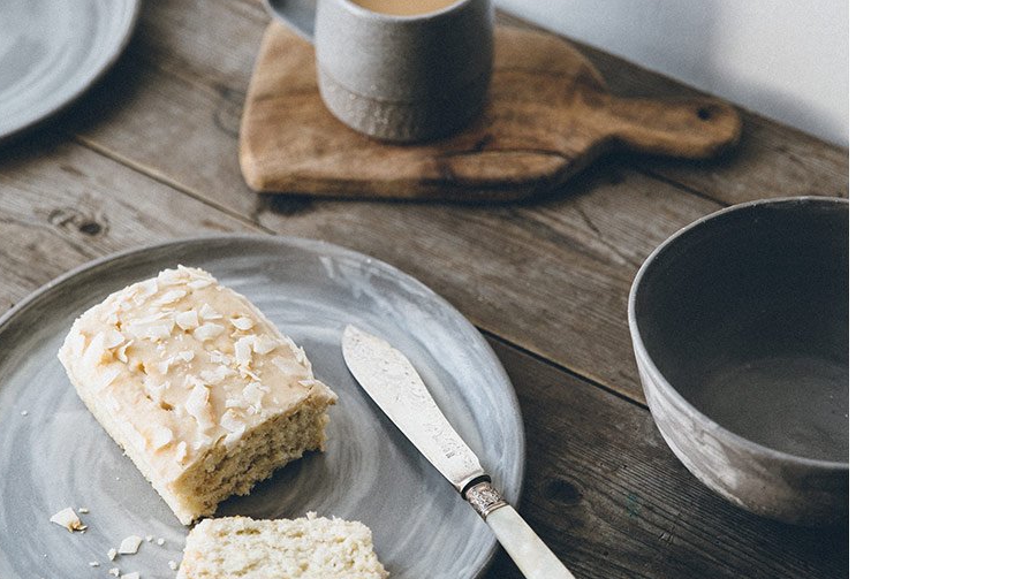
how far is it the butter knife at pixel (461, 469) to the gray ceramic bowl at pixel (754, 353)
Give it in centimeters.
15.6 cm or so.
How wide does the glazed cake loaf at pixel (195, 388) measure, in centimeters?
It's about 8.8 cm across.
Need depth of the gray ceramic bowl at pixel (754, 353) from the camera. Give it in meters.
Maybe 0.993 m.
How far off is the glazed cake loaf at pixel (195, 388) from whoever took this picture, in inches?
Depth: 36.8 in.
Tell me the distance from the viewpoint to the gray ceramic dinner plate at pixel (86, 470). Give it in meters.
I'd say 0.961 m.
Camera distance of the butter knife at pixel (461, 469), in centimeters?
It's about 93.6 cm away.
